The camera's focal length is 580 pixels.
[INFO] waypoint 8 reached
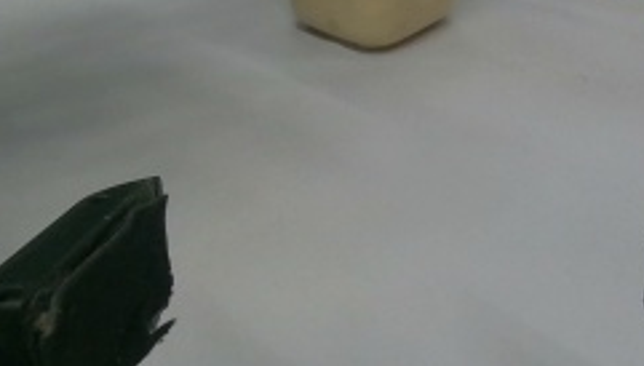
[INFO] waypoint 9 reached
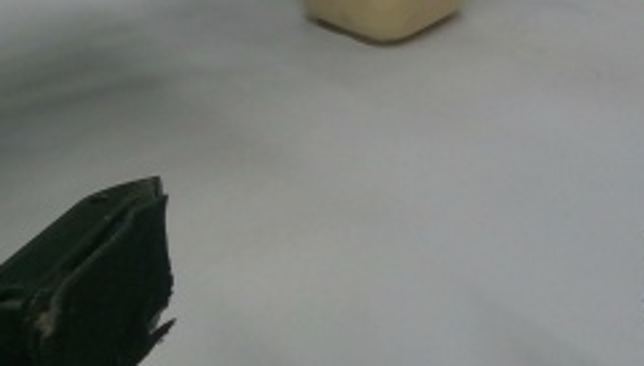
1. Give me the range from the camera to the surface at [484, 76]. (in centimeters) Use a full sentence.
From the lens, the surface at [484, 76] is about 29.9 centimetres away.
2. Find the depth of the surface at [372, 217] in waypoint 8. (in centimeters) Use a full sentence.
The surface at [372, 217] in waypoint 8 sits 22.4 centimetres from the camera.
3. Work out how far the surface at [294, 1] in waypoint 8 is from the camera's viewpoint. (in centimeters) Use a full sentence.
The surface at [294, 1] in waypoint 8 appears at a camera distance of 35.0 centimetres.
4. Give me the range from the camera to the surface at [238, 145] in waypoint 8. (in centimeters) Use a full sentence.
The surface at [238, 145] in waypoint 8 has a depth from the camera of 26.9 centimetres.
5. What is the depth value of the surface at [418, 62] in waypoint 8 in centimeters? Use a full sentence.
The camera's distance to the surface at [418, 62] in waypoint 8 comes out to 32.3 centimetres.
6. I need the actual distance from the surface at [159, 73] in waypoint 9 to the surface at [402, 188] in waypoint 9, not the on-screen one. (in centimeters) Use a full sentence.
The surface at [159, 73] in waypoint 9 and the surface at [402, 188] in waypoint 9 are 16.1 centimetres apart.
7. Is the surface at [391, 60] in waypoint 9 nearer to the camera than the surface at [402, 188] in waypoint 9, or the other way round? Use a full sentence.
Of the surface at [402, 188] in waypoint 9 and the surface at [391, 60] in waypoint 9, the camera is closer to the surface at [402, 188] in waypoint 9.
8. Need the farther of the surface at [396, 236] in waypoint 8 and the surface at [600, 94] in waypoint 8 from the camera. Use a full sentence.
Between the surface at [396, 236] in waypoint 8 and the surface at [600, 94] in waypoint 8, the object deeper in the scene is the surface at [600, 94] in waypoint 8.
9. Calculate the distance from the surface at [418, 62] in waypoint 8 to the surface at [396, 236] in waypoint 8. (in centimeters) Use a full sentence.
The surface at [396, 236] in waypoint 8 lies at a distance from the surface at [418, 62] in waypoint 8 of about 14.1 centimetres.
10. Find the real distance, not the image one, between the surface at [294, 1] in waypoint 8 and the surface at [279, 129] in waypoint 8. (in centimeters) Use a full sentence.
Measured point to point, the surface at [294, 1] in waypoint 8 and the surface at [279, 129] in waypoint 8 are 11.2 centimetres apart.
